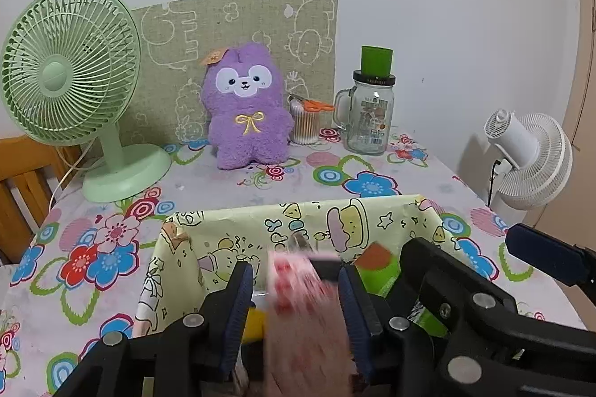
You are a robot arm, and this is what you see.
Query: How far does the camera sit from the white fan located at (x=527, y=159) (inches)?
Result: 20
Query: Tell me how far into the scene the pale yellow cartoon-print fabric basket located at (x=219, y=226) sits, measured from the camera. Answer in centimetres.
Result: 18
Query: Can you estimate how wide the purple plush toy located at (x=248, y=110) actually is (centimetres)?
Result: 13
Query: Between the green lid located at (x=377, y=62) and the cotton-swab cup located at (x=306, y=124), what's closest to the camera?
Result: green lid
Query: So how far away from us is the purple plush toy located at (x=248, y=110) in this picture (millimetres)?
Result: 396
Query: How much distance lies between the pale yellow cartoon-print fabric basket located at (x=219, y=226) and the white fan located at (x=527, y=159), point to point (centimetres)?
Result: 74
